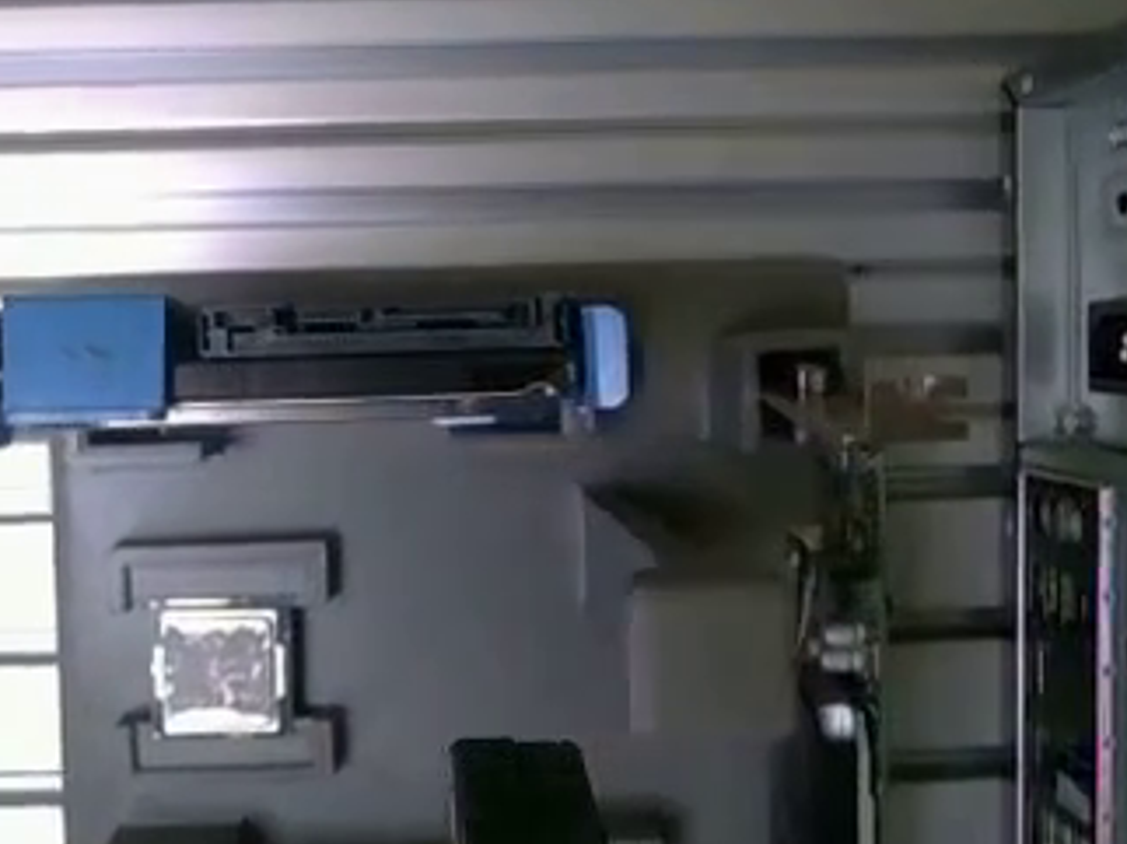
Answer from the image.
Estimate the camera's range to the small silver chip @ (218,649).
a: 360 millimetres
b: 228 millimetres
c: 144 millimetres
a
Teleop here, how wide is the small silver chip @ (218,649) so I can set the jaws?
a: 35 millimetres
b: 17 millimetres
a
